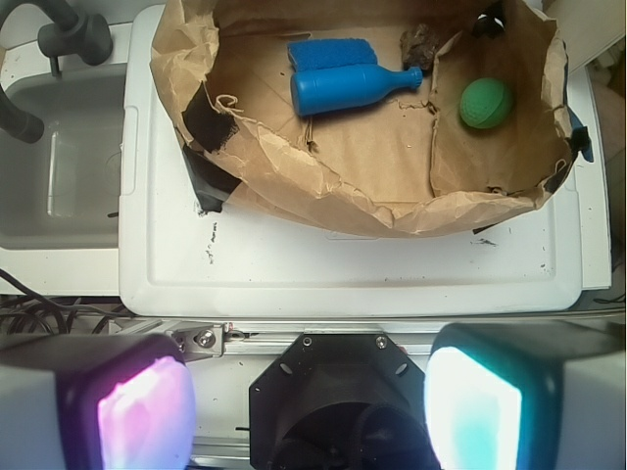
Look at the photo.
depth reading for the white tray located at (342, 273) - 27.8 centimetres
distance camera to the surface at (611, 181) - 28.6 centimetres
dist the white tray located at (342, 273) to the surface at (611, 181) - 28.3 centimetres
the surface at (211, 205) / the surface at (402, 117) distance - 18.3 centimetres
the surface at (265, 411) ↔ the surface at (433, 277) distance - 18.0 centimetres
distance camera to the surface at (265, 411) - 25.8 centimetres
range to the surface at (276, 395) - 25.8 centimetres
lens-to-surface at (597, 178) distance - 28.0 centimetres
